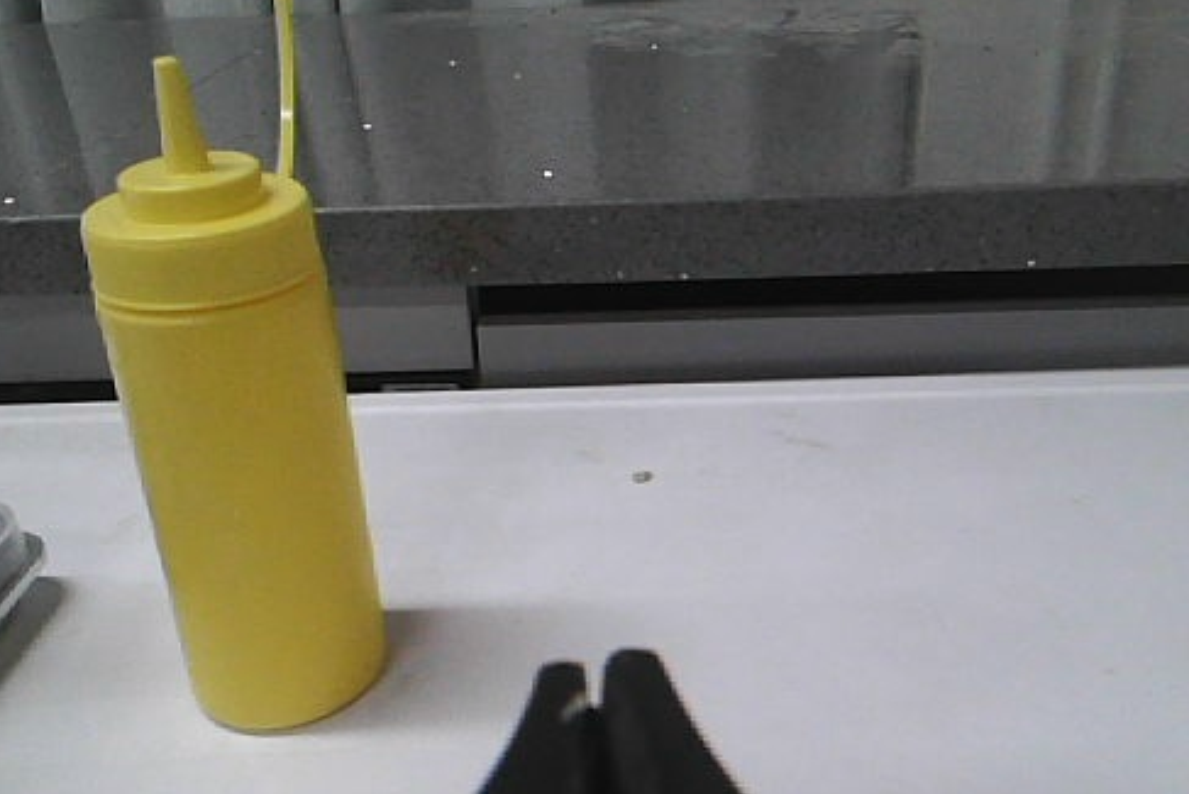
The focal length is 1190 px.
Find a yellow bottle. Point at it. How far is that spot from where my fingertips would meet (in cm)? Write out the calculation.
Where the fingertips would meet: at (621, 745), depth: about 11.7 cm
Yellow bottle: at (206, 262), depth: about 30.1 cm
Forward = object depth - fingertip depth = 30.1 - 11.7 = 18.4 cm
Right of the fingertips: about -10.3 cm
Down from the fingertips: about -7.2 cm
Total distance = sqrt(forward^2 + right^2 + down^2) = sqrt(18.4^2 + (-10.3)^2 + (-7.2)^2) = 22.3 cm
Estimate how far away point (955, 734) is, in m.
0.354
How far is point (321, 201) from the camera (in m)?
0.552
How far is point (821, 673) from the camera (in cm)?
38.2
